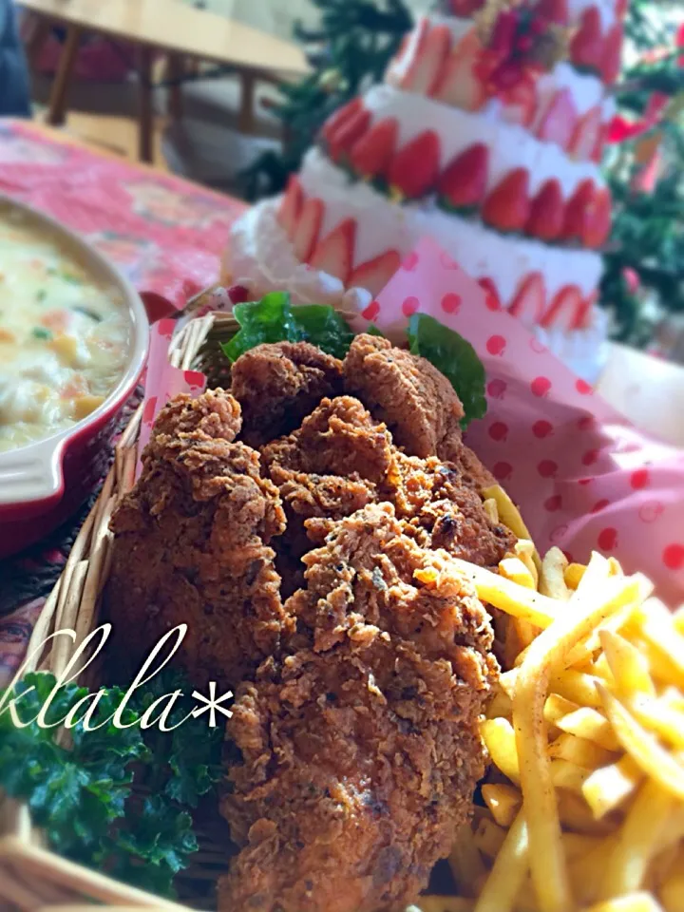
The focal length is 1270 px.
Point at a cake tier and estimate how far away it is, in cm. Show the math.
Location: (499, 266)
Edge pixels: (231, 235), (604, 312)
Span in pixels = sqrt((604 - 231)^2 + (312 - 235)^2) = 381 px
Actual span ≈ 21.2 cm
Distance = focal length * actual span / span in pixels = 1270 * 21.2 / 381 = 70.7 cm
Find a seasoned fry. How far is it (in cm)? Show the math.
Location: (636, 841)
Edge pixels: (608, 899), (659, 786)
Span in pixels = sqrt((659 - 608)^2 + (899 - 786)^2) = 124 px
Actual span ≈ 3.4 cm
Distance = focal length * actual span / span in pixels = 1270 * 3.4 / 124 = 34.8 cm
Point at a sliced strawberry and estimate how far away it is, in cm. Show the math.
Location: (463, 76)
Edge pixels: (458, 106), (468, 31)
Span in pixels = sqrt((468 - 458)^2 + (106 - 31)^2) = 76 px
Actual span ≈ 4.0 cm
Distance = focal length * actual span / span in pixels = 1270 * 4.0 / 76 = 66.8 cm
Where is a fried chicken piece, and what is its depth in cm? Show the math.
Location: (198, 547)
Edge pixels: (198, 399), (200, 684)
Span in pixels = sqrt((200 - 198)^2 + (684 - 399)^2) = 285 px
Actual span ≈ 8.2 cm
Distance = focal length * actual span / span in pixels = 1270 * 8.2 / 285 = 36.5 cm
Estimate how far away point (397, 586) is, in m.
0.369
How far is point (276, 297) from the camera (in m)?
0.420
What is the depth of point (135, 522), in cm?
37.3
